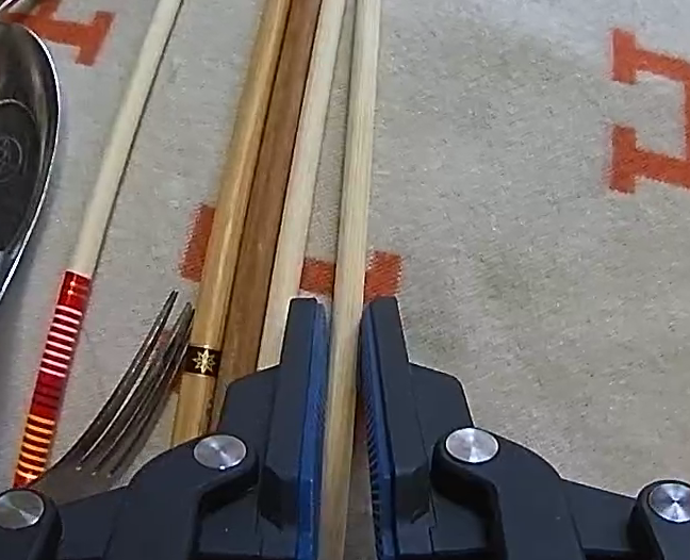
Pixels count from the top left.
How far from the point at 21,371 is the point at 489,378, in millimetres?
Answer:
101 mm
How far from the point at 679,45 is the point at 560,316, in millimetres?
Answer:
79 mm
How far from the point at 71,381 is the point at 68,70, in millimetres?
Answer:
80 mm
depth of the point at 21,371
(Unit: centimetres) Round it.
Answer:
13 cm
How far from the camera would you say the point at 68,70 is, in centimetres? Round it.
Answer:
15 cm
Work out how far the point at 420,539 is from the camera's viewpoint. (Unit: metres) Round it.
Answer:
0.07 m
